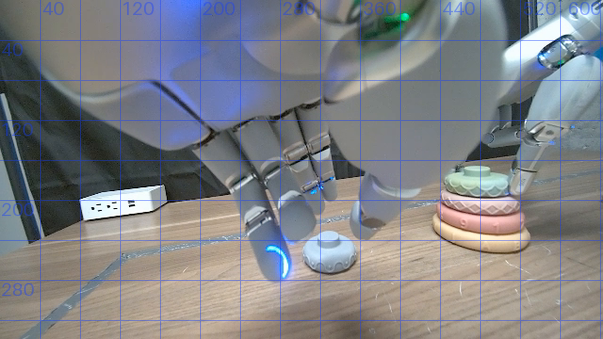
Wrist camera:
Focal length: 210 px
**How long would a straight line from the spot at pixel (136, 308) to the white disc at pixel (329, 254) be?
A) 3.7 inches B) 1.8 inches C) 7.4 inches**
C

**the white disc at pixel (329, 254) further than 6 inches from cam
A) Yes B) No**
A

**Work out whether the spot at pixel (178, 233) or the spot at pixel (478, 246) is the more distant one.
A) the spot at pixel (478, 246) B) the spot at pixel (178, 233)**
B

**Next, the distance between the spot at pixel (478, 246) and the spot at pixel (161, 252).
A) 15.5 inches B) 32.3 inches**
A

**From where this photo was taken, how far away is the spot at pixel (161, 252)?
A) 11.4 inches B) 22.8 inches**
A

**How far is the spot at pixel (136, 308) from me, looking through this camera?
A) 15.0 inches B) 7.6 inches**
B

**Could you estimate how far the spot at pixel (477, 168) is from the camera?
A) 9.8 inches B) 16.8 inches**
A

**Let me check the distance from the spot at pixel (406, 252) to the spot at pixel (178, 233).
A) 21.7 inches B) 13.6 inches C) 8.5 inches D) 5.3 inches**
B

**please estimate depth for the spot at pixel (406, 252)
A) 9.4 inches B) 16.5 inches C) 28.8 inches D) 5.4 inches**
A

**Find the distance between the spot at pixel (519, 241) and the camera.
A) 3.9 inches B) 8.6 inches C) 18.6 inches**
B

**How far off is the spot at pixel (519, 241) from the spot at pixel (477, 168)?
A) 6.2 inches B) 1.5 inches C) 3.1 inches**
C

